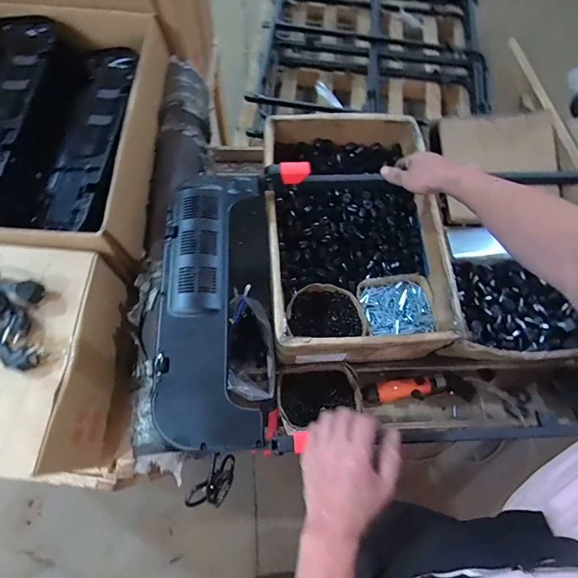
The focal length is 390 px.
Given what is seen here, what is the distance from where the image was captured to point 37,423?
55.8cm

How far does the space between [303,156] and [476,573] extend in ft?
2.84

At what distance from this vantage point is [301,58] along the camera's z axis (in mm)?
2171

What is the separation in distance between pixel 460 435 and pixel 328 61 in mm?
2072

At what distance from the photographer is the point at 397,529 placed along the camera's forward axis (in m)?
0.60

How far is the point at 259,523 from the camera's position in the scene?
1290 mm

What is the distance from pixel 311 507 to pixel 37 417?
41.4 cm

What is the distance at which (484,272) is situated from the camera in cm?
87.8

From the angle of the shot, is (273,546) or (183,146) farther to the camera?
(273,546)

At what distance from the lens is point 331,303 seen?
83.1 cm

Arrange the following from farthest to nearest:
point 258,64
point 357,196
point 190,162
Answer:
point 258,64, point 357,196, point 190,162

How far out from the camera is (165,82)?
88.2cm

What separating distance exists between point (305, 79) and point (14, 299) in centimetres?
201.4

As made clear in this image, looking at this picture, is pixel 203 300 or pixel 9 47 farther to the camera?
pixel 9 47

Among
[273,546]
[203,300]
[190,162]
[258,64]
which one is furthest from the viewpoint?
[258,64]

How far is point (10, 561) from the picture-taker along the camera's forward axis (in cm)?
125.1

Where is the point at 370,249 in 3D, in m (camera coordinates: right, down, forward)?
(0.187, -0.090, 0.886)

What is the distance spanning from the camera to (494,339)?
2.766 feet

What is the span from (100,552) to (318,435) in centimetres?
130.0

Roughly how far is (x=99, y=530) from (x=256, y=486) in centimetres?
56.0

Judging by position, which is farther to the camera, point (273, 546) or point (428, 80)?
point (428, 80)

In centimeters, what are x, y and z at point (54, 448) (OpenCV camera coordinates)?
(-34.0, 23.1, 55.8)

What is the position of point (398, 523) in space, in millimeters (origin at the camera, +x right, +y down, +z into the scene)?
(175, 374, 615)
